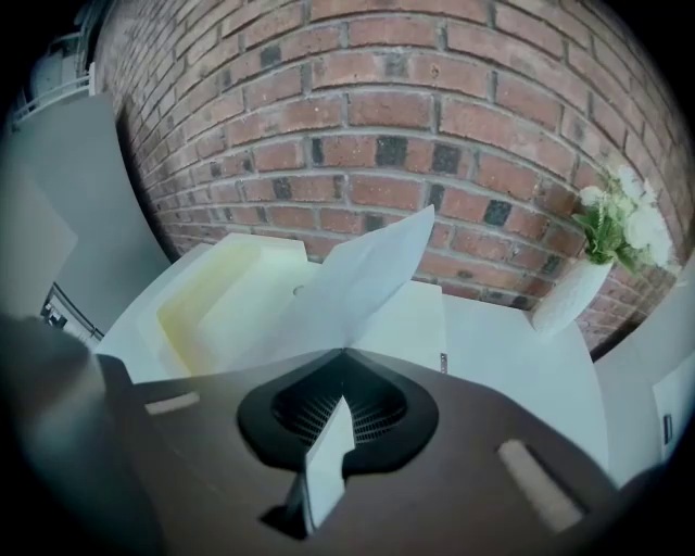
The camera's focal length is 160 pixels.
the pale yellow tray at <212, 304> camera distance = 28.1 centimetres
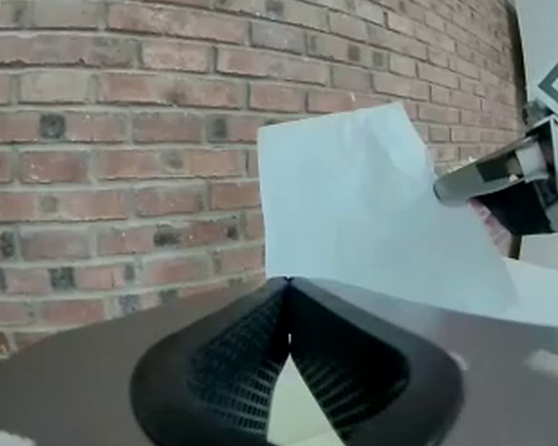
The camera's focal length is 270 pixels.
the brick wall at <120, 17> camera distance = 31.4 centimetres
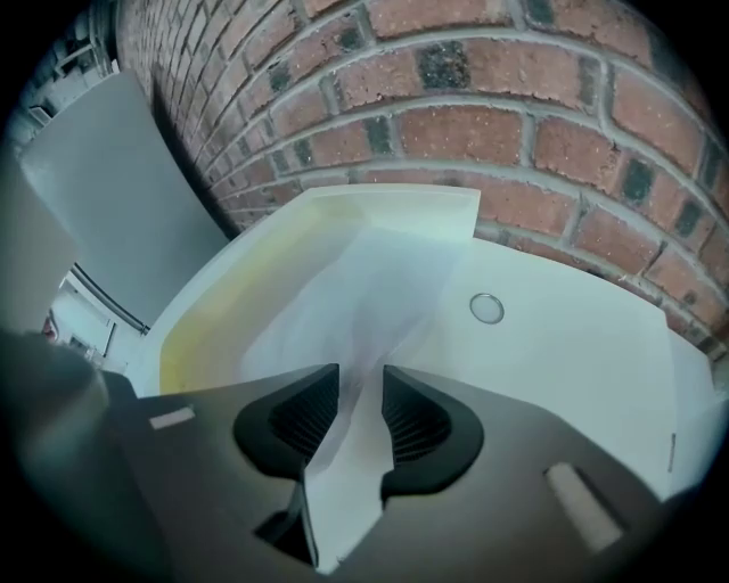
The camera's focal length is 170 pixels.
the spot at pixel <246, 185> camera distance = 35.1 centimetres
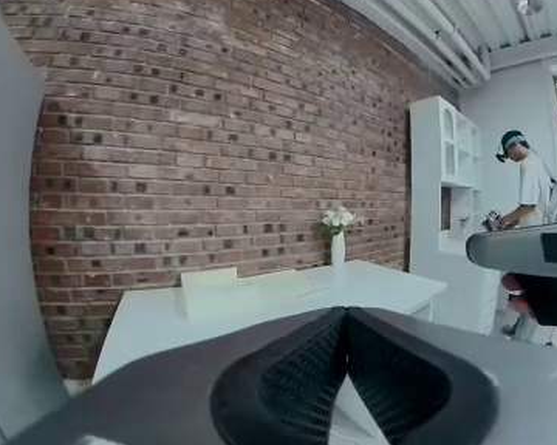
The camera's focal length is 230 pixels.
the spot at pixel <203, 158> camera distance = 102.2 centimetres
